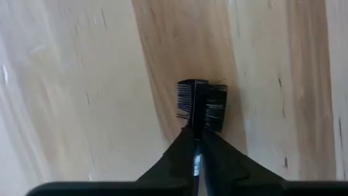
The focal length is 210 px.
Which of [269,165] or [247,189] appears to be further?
[269,165]

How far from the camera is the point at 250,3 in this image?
0.280 ft

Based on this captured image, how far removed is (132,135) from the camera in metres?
0.101

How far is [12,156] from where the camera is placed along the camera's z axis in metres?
0.110

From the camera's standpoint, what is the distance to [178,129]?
0.321 ft

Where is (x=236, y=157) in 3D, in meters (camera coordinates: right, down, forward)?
(0.022, 0.021, 0.072)

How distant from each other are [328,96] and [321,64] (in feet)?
0.048

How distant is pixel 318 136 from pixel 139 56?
3.53 inches

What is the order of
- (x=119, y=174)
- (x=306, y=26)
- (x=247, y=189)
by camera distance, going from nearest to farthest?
(x=247, y=189) < (x=306, y=26) < (x=119, y=174)

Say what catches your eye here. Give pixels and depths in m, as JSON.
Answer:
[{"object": "small black comb-headed brush", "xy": [202, 105], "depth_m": 0.092}]

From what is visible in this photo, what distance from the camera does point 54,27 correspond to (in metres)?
0.096

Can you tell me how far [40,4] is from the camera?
9.5 cm

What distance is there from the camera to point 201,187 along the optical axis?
0.101 m

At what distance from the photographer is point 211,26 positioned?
8.9 centimetres

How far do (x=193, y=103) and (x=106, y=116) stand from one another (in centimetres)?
4.2

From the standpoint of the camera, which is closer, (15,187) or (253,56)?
(253,56)

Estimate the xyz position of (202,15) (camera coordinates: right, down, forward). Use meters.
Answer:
(0.012, -0.035, 0.088)

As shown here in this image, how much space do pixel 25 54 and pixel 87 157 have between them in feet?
0.189
